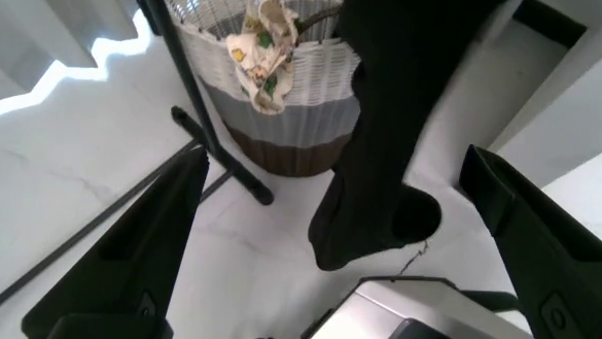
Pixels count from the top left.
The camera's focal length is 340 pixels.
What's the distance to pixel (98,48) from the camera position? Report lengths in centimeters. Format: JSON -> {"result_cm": 110}
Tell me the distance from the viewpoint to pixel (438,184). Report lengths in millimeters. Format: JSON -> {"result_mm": 933}
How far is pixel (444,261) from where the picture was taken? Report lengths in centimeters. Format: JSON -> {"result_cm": 85}
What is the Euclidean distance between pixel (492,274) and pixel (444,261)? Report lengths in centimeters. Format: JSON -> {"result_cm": 12}
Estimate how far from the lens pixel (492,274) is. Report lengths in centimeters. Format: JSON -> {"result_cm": 83}
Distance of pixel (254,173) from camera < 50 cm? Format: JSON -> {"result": false}
